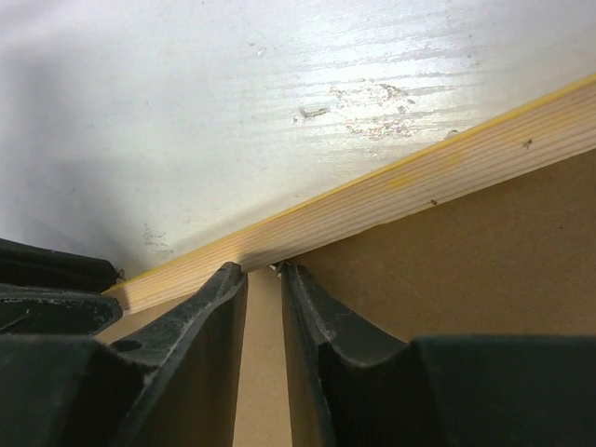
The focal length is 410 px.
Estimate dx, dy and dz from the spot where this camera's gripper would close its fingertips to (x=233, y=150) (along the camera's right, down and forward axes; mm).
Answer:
(-13, -47, 11)

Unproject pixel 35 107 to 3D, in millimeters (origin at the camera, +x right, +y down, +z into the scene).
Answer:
(-140, -62, 204)

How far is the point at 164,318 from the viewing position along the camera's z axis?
0.295 ft

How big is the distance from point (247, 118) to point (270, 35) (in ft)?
0.10

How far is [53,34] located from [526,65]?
0.650ft

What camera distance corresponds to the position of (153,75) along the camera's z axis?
166 mm

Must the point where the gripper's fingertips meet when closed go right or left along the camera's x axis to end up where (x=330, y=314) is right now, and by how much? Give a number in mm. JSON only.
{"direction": "right", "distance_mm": 21}

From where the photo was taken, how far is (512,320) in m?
0.12

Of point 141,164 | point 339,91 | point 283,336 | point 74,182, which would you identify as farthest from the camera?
point 74,182

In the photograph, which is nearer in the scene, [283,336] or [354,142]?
[354,142]

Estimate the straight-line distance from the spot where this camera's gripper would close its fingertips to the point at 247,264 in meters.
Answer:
0.009

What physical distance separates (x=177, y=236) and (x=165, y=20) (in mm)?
92

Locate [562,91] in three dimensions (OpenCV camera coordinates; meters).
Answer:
(0.067, -0.034, 0.106)

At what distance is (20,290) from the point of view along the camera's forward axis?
0.528 feet

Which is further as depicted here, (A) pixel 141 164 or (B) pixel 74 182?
(B) pixel 74 182

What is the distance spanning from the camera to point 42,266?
7.58 inches

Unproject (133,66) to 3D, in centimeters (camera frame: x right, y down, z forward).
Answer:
(-7.1, -6.8, 16.9)

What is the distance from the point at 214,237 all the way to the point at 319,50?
88 millimetres

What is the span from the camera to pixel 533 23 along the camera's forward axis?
10.9cm

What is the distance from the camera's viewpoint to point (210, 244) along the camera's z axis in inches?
6.43

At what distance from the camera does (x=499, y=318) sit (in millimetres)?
126

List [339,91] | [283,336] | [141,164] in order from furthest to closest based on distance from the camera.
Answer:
[141,164]
[283,336]
[339,91]

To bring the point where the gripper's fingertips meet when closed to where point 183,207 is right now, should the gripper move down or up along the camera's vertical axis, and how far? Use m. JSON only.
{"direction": "up", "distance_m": 0.025}

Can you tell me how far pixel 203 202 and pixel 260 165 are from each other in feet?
0.11

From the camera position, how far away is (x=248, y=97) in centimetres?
15.1

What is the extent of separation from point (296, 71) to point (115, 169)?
10.6cm
